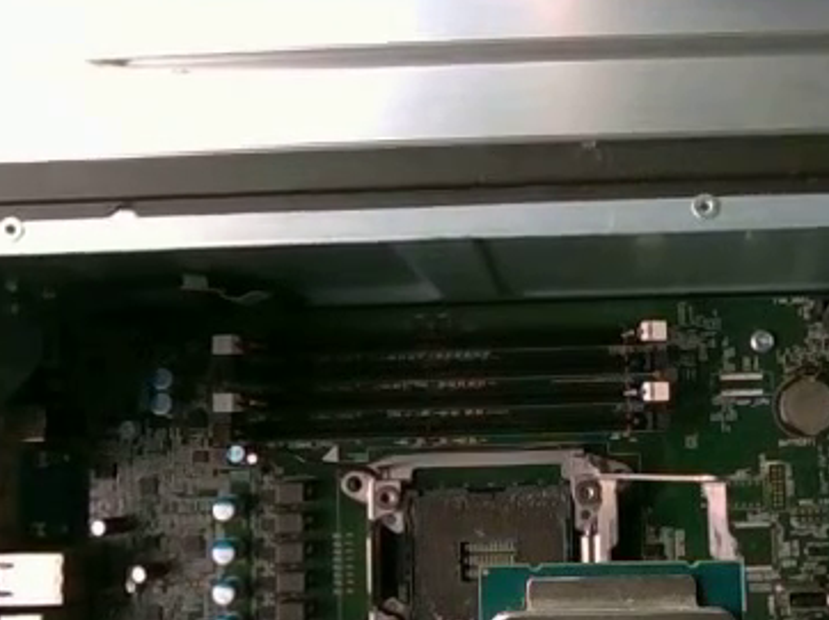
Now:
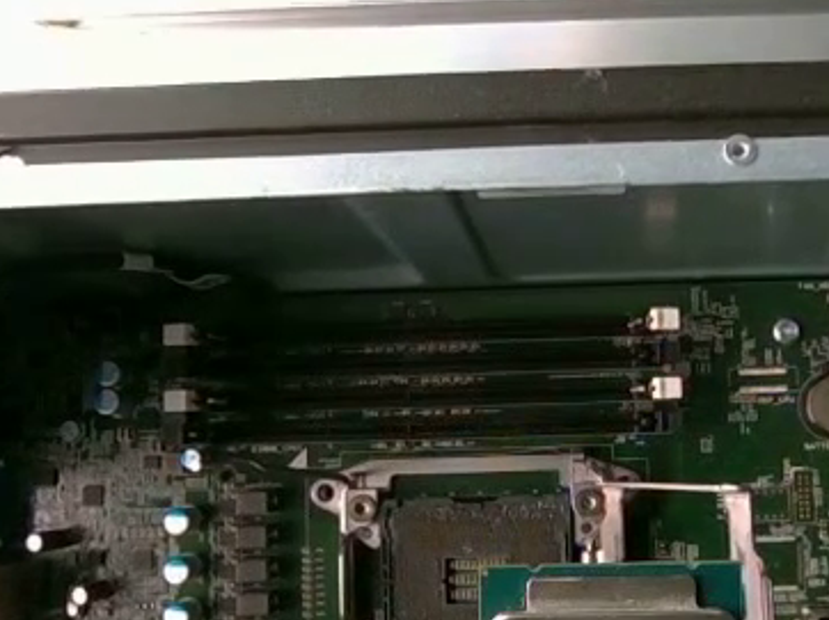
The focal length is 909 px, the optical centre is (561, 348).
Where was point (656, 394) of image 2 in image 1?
[646, 397]
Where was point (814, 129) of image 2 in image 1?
[764, 189]
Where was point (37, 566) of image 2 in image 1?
[98, 549]
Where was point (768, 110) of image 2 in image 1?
[729, 175]
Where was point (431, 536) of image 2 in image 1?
[448, 522]
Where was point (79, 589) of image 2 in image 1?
[137, 568]
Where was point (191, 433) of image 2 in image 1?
[236, 431]
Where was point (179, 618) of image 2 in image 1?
[226, 594]
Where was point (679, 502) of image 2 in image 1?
[666, 491]
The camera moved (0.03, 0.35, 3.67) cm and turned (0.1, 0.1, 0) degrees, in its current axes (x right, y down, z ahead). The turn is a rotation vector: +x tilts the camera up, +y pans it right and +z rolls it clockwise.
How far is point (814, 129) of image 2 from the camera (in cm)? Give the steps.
Match in image 1: (764, 189)
Lens distortion: small
Without the rotation = (764, 189) rotated by (-0.1, -0.1, 0) degrees = (762, 191)
Shift in y = 191 - 129 = 62 px
Pixels from centre = 191 - 348 = -157 px
Depth = (focal length · move down - pixels from centre · move ahead) / shift = (909 · 0.35 - (-157) · 3.67) / 62 = (318.15 - (-576.19)) / 62 = 894.34 / 62 = 14.4 cm
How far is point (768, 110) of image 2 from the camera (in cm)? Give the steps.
Match in image 1: (729, 175)
Lens distortion: small
Without the rotation = (729, 175) rotated by (-0.1, -0.1, 0) degrees = (727, 177)
Shift in y = 177 - 110 = 67 px
Pixels from centre = 177 - 348 = -171 px
Depth = (focal length · move down - pixels from centre · move ahead) / shift = (909 · 0.35 - (-171) · 3.67) / 67 = (318.15 - (-627.57)) / 67 = 945.72 / 67 = 14.1 cm
